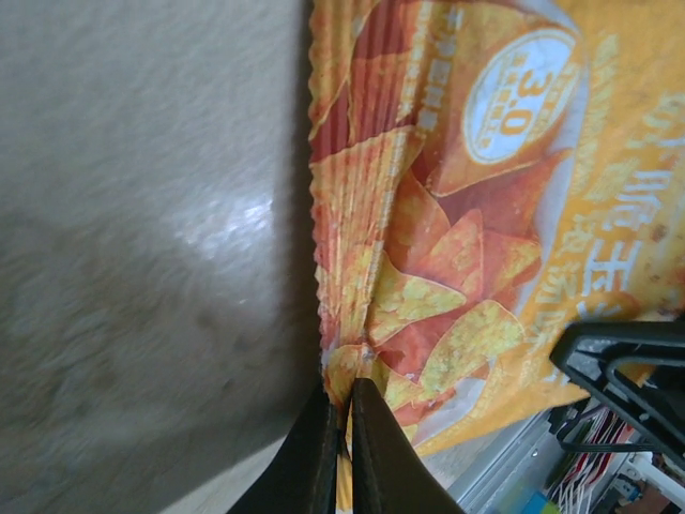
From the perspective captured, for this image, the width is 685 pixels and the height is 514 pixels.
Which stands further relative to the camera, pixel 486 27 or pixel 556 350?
pixel 556 350

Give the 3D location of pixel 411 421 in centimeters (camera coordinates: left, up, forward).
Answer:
(-1.9, -4.4, 11.0)

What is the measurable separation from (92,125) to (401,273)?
0.061 metres

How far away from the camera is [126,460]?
65mm

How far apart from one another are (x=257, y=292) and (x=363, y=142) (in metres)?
0.030

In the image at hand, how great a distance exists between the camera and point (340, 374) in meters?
0.085

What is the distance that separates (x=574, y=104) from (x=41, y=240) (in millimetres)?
102

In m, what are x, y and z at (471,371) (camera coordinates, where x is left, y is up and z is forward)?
(-0.036, -0.031, 0.111)

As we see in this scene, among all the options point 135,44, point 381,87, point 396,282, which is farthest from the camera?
point 396,282

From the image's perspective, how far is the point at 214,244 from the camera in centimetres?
5.8

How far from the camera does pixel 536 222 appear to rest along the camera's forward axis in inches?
4.03

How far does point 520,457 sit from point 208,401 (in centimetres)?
39.2

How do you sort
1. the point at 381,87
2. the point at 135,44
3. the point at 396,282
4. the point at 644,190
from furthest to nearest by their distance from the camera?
1. the point at 644,190
2. the point at 396,282
3. the point at 381,87
4. the point at 135,44

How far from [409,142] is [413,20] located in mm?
21

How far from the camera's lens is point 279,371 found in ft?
0.265

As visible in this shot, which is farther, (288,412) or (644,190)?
(644,190)

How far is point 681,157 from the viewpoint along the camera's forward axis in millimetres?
109

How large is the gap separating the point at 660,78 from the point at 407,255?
0.075 m

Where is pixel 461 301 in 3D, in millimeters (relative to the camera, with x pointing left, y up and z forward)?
(-29, -11, 99)

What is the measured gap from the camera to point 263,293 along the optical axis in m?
0.070

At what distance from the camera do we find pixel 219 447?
79mm

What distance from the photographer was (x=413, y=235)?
3.30 inches

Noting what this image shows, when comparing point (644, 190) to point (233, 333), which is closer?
point (233, 333)
